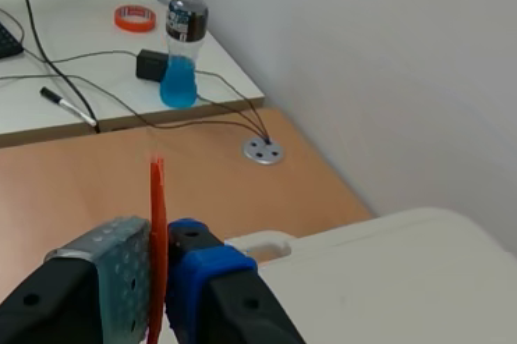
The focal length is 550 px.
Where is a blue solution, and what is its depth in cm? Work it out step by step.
Location: (179, 84)
Edge pixels: (179, 56), (179, 107)
Apparent span = 107 − 56 = 51 px
Real span ≈ 9.3 cm
Depth = focal length × real span ÷ apparent span = 550 × 9.3 ÷ 51 = 100.3 cm
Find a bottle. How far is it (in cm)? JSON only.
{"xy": [188, 10], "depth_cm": 88.2}
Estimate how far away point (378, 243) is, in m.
0.529
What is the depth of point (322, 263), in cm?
50.1
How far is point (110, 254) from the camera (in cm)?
10.5
